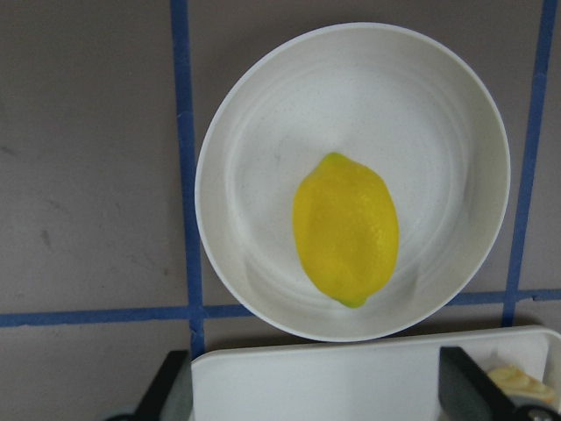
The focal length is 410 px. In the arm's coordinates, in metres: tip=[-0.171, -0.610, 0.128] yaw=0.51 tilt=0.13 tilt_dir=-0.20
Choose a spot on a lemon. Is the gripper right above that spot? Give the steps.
Lemon: pixel (345, 227)
Going straight down, the gripper lands at: (281, 261)
Gap right in the picture ≈ 0.032 m
Gap up in the picture ≈ 0.034 m
Picture right, in the arm's axes = (cos(yaw), sin(yaw)) = (cos(0.51), sin(0.51)) = (0.873, 0.488)
Picture up, in the arm's axes = (-sin(yaw), cos(yaw)) = (-0.488, 0.873)
Move = gap right · picture right + gap up · picture up = 0.032 · (0.873, 0.488) + 0.034 · (-0.488, 0.873) = (0.011, 0.045) m
Target = tip + move = (-0.171, -0.610) + (0.011, 0.045) = (-0.160, -0.565) m
Distance to move = √(0.011² + 0.045²) = 0.046 m
Lined up (within 0.02 m)? 0.046 ≥ 0.02, so no
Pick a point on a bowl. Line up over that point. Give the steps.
Bowl: pixel (379, 94)
Going straight down, the gripper lands at: (281, 261)
Gap right in the picture ≈ 0.064 m
Gap up in the picture ≈ 0.109 m
Picture right, in the arm's axes = (cos(yaw), sin(yaw)) = (cos(0.51), sin(0.51)) = (0.873, 0.488)
Picture up, in the arm's axes = (-sin(yaw), cos(yaw)) = (-0.488, 0.873)
Move = gap right · picture right + gap up · picture up = 0.064 · (0.873, 0.488) + 0.109 · (-0.488, 0.873) = (0.003, 0.126) m
Target = tip + move = (-0.171, -0.610) + (0.003, 0.126) = (-0.168, -0.484) m
Distance to move = √(0.003² + 0.126²) = 0.126 m
Lined up before the move (within 0.02 m)? 0.126 ≥ 0.02, so no
